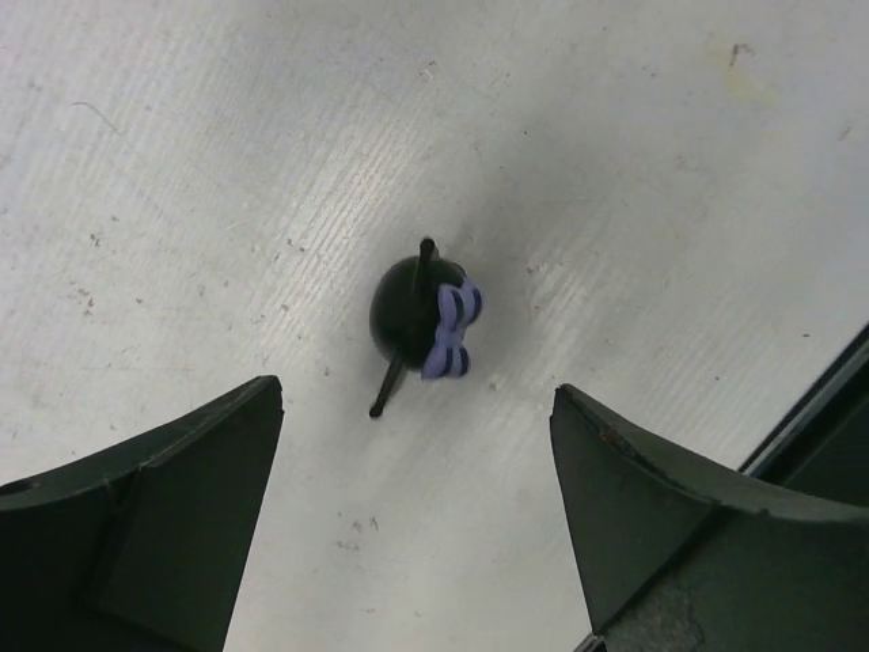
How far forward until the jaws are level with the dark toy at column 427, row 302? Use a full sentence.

For the fingertips to be even with the dark toy at column 427, row 302, the arm must advance 2.8 cm.

